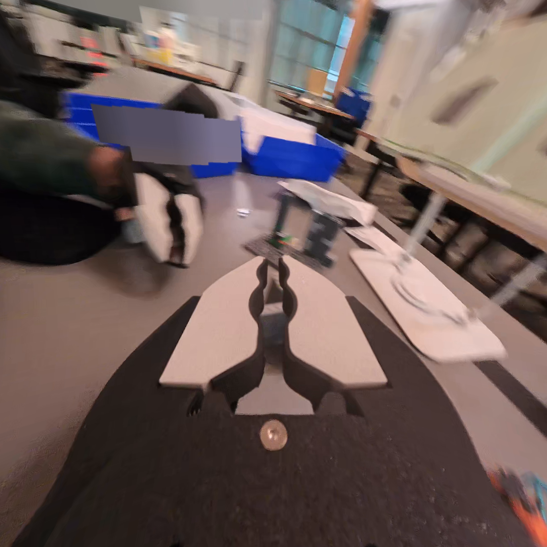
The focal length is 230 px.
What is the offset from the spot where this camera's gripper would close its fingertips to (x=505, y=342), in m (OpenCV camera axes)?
(0.354, 0.114, 0.206)

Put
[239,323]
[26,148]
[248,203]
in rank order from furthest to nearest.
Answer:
1. [248,203]
2. [26,148]
3. [239,323]

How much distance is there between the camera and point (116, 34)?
3.273m

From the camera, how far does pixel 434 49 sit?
3853 mm

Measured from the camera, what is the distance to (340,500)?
0.134ft

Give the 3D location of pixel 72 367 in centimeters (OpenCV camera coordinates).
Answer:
(-16.5, 7.7, 18.8)

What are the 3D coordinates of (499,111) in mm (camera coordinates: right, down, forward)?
(271, -195, 275)

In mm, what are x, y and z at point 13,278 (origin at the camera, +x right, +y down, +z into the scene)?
(-265, 5, 234)

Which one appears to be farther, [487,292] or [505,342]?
[487,292]

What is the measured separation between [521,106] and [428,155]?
93mm

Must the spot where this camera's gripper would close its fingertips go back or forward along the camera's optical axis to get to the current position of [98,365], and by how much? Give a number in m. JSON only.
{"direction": "forward", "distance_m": 0.050}

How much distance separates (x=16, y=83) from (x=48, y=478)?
1350 mm

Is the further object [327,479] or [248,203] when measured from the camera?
[248,203]

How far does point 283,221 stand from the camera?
1.357 ft

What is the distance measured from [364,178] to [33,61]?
4024mm

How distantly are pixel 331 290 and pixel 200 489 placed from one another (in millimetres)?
76

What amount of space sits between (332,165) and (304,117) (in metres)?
4.162

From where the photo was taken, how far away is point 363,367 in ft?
0.222

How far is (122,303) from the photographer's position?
0.798 feet

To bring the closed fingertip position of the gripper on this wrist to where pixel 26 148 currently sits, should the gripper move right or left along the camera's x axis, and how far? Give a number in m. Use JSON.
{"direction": "left", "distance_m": 0.282}

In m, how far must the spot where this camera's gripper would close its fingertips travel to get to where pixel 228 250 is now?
0.225

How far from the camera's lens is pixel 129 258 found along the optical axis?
0.294 m

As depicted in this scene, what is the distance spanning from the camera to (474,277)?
2.091 meters

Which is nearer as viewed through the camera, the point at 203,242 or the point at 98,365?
the point at 98,365

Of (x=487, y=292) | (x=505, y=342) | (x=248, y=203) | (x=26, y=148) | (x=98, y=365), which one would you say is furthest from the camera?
(x=487, y=292)

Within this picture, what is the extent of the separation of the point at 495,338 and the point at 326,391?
1.403 feet

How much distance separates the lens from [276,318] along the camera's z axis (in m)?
0.209
